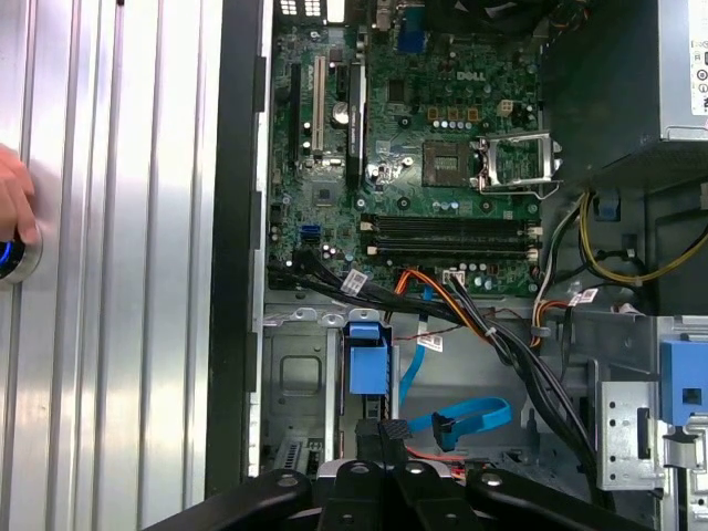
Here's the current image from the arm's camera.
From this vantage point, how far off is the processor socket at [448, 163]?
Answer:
approximately 40 centimeters
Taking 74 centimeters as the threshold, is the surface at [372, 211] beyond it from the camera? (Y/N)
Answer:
N
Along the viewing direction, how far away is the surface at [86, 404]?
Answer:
approximately 39 centimeters
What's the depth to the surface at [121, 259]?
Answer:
approximately 40 centimeters
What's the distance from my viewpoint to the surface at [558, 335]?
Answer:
approximately 35 centimeters
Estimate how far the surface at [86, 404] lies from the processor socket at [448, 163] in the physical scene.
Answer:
approximately 39 centimeters
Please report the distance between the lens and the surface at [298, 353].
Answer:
approximately 40 centimeters
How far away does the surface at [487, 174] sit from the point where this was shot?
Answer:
approximately 39 centimeters
